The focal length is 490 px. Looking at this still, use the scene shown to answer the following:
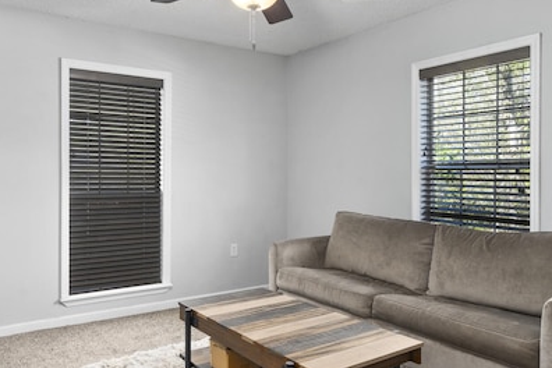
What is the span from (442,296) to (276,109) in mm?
2697

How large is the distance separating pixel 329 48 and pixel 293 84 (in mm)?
616

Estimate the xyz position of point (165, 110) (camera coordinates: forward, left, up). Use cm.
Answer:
(432, 99, 65)

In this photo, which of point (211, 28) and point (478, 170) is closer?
point (478, 170)

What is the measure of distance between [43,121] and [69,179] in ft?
1.60

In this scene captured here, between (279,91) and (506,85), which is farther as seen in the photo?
(279,91)

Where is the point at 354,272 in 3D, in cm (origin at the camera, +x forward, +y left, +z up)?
(370, -58, -66)

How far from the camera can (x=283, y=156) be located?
517cm

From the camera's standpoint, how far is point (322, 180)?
15.6 ft

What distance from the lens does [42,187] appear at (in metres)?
3.75

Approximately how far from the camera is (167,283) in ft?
14.3

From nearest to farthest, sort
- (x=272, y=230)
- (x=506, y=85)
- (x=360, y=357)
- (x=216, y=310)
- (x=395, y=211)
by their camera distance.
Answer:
(x=360, y=357), (x=216, y=310), (x=506, y=85), (x=395, y=211), (x=272, y=230)

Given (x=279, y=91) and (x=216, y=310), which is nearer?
(x=216, y=310)

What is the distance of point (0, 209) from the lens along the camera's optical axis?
357cm

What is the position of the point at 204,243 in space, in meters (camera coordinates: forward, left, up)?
(4.62, 0.68, -0.56)

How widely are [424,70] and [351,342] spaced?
2385mm

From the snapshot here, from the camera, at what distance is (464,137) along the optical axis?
360 cm

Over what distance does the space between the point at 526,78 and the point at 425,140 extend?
2.81ft

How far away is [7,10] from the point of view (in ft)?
11.6

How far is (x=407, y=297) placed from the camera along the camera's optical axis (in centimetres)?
294

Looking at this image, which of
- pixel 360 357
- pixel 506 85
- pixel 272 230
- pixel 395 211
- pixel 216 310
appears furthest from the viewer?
pixel 272 230

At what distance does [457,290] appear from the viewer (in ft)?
9.74

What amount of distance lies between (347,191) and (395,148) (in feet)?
2.15
